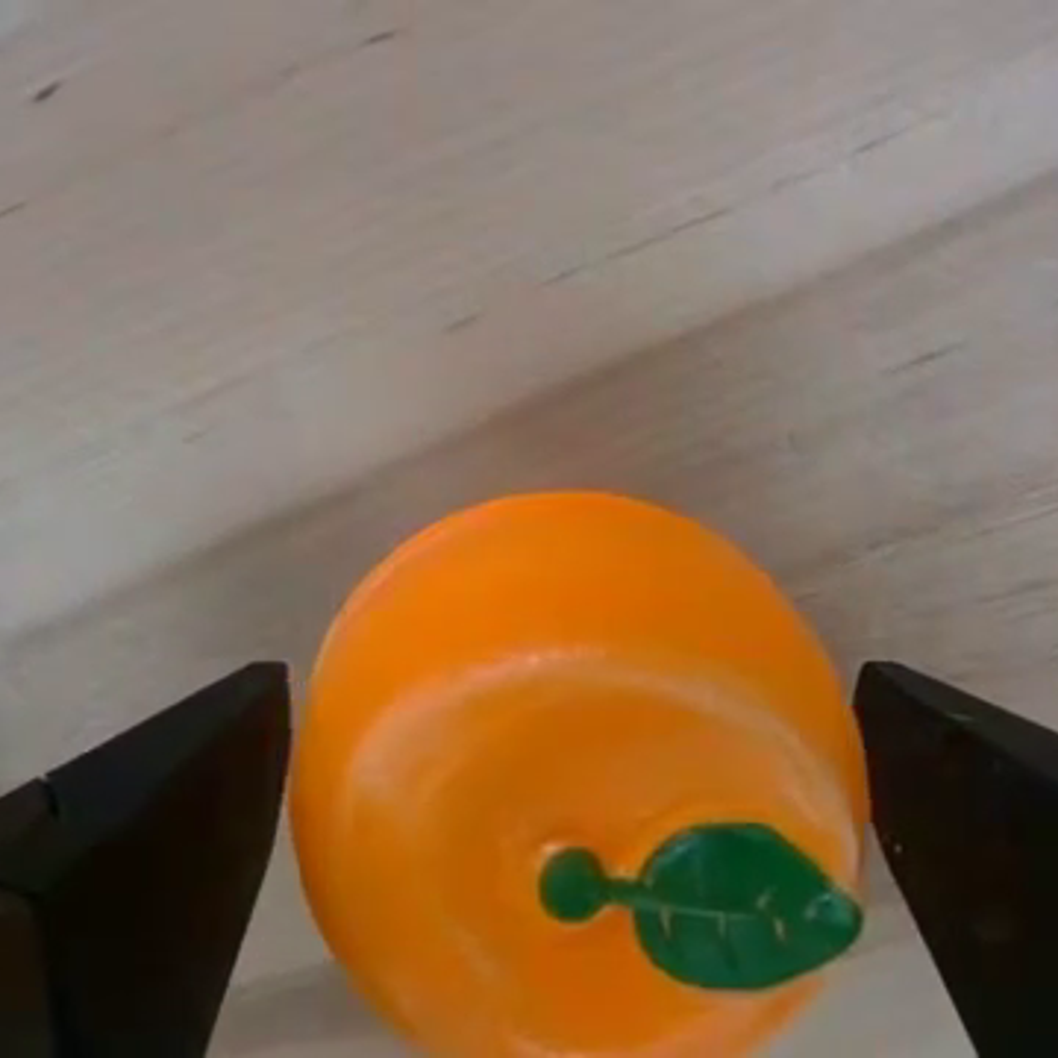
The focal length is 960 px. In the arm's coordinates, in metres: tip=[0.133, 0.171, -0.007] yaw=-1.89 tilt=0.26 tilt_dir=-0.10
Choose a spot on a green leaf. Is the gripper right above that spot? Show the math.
Green leaf: pixel (724, 909)
Spot straight below the gripper: (561, 704)
Error right in the picture ~ 0.011 m
Error up in the picture ~ -0.006 m
Picture right, in the arm's axes = (cos(yaw), sin(yaw)) = (cos(-1.89), sin(-1.89)) = (-0.314, -0.949)
Picture up, in the arm's axes = (-sin(yaw), cos(yaw)) = (0.949, -0.314)
Move = error right * picture right + error up * picture up = 0.011 * (-0.314, -0.949) + (-0.006) * (0.949, -0.314) = (-0.009, -0.009) m
Goal = tip + move = (0.133, 0.171) + (-0.009, -0.009) = (0.124, 0.162) m
Length of the move = sqrt((-0.009)**2 + (-0.009)**2) = 0.013 m
Lined up (within 0.02 m)? 0.013 < 0.02, so yes
